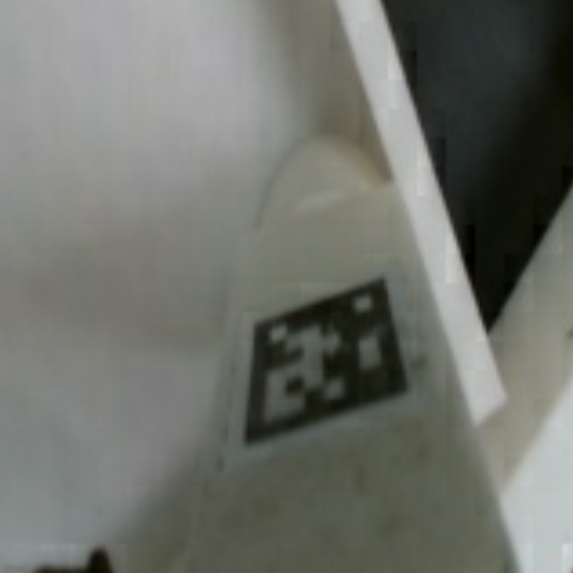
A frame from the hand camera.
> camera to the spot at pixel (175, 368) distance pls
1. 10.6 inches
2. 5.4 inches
2
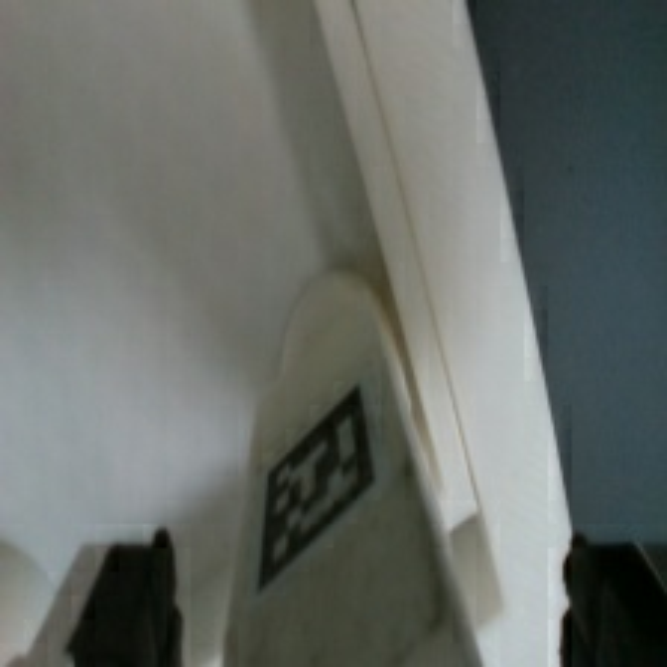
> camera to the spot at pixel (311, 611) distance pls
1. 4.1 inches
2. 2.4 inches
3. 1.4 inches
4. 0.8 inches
2
